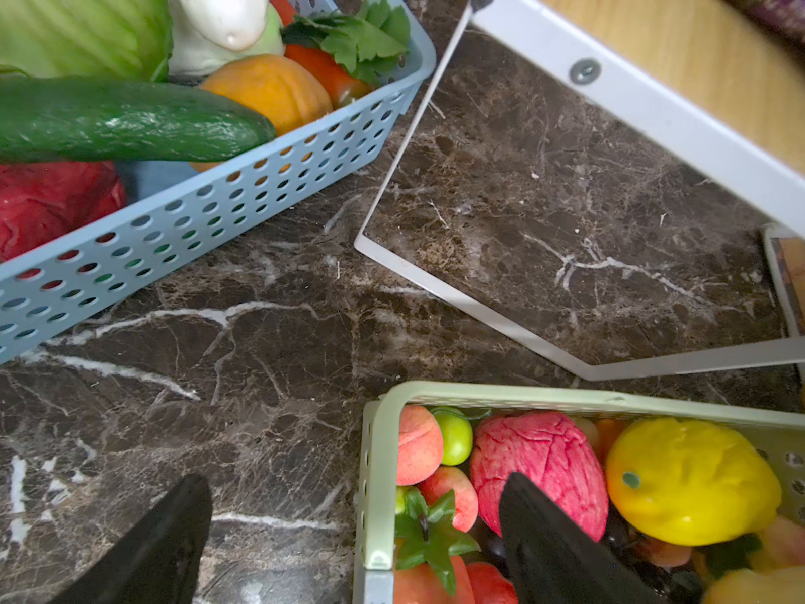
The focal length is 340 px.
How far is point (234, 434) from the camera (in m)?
0.199
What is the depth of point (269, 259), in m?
0.228
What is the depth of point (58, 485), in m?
0.176
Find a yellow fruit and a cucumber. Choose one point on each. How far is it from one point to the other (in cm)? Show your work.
Yellow fruit: pixel (694, 487), depth ≈ 14.8 cm
Cucumber: pixel (2, 120), depth ≈ 12.5 cm
Offset across the image ≈ 31.3 cm
Depth offset = 14.8 − 12.5 = 2.3 cm
Distance = √(offset across the image² + depth offset²) = √(31.3² + 2.3²) = 31.4 cm
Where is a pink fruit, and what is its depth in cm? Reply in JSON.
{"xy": [539, 445], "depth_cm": 17.1}
